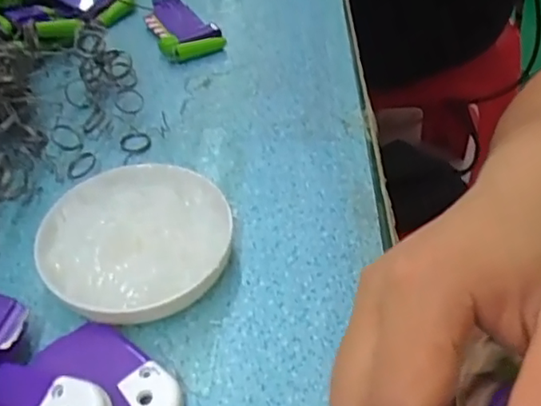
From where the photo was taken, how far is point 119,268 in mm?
272

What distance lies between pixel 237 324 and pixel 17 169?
0.516 feet

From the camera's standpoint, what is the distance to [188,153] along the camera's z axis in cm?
35.9

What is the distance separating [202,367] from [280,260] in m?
0.067

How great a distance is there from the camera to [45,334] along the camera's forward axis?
0.278 meters

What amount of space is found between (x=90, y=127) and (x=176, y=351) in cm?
16.8

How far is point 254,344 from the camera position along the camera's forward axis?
0.888 ft

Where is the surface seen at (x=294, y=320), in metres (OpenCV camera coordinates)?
(0.011, 0.054, 0.278)

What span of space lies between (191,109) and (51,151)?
8.9 cm

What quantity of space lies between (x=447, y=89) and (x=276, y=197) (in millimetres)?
666

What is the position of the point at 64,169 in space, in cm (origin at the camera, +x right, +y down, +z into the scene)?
(-11.9, -1.9, 35.4)

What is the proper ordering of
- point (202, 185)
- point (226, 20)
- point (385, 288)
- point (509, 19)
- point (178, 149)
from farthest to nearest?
point (509, 19) → point (226, 20) → point (178, 149) → point (202, 185) → point (385, 288)

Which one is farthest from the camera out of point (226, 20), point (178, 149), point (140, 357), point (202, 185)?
point (226, 20)

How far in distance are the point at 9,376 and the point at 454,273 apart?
0.585 ft

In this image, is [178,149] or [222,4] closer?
[178,149]

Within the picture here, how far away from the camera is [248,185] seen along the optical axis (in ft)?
1.113

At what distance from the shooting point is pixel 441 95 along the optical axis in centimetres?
92.4

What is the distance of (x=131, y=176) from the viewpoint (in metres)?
0.323

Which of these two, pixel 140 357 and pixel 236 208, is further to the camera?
pixel 236 208

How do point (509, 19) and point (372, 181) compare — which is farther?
point (509, 19)

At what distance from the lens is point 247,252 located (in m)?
0.308

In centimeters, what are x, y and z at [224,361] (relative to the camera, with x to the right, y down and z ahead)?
(-2.0, 7.0, 26.5)

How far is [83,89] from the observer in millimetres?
399
